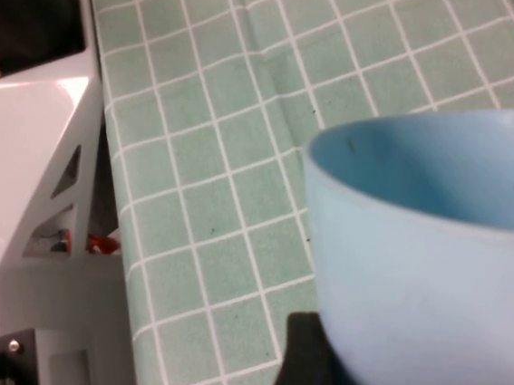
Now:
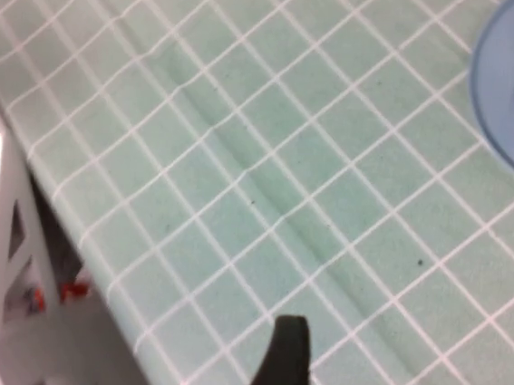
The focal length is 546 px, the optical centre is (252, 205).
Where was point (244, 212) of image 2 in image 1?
[294, 245]
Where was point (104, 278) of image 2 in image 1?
[132, 254]
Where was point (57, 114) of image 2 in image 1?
[150, 78]
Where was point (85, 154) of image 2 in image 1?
[162, 127]
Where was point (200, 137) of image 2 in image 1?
[280, 153]
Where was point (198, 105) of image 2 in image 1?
[290, 121]
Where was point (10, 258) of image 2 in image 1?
[54, 195]
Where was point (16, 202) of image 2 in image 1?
[79, 147]
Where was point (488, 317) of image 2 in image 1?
out of view
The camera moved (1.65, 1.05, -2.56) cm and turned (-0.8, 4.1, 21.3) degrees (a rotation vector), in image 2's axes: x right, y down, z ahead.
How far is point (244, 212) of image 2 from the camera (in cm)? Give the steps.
In image 1: (294, 245)
Lens distortion: small
Without the rotation = (294, 245) rotated by (0.8, -4.1, -21.3) degrees = (266, 227)
Shift in x = 266 - 244 = 22 px
Pixels from centre = 266 - 252 = 14 px
Depth = (focal length * move right - pixels from centre * move ahead) / shift = (546 * 1.65 - 14 * (-2.56)) / 22 = (900.9 - (-35.84)) / 22 = 936.74 / 22 = 42.6 cm
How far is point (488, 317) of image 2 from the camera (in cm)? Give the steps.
In image 1: out of view, so can't triangulate
Depth ~ 37.4 cm
